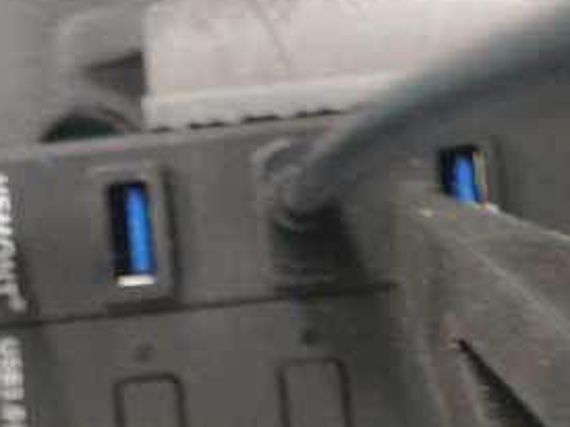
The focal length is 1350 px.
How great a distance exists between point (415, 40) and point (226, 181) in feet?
0.099

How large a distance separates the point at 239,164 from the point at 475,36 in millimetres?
34

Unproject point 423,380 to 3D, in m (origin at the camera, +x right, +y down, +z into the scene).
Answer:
(0.017, 0.021, 0.170)

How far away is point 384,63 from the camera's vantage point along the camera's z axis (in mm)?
173

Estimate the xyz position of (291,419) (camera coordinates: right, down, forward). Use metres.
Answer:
(0.001, 0.026, 0.169)

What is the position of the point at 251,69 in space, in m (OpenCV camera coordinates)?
(-0.004, -0.019, 0.173)

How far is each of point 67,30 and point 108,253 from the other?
0.061m

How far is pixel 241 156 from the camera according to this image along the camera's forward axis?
0.560ft

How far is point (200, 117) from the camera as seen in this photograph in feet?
0.567

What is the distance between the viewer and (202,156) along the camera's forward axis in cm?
17.0

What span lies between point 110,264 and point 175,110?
0.022 m

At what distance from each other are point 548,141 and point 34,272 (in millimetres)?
69

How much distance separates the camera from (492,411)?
13.9 centimetres

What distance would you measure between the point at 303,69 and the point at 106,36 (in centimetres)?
5.4

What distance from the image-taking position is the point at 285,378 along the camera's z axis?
169 millimetres

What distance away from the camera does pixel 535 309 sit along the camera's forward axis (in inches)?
4.45

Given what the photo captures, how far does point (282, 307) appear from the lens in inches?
6.68

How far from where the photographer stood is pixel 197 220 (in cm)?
17.0
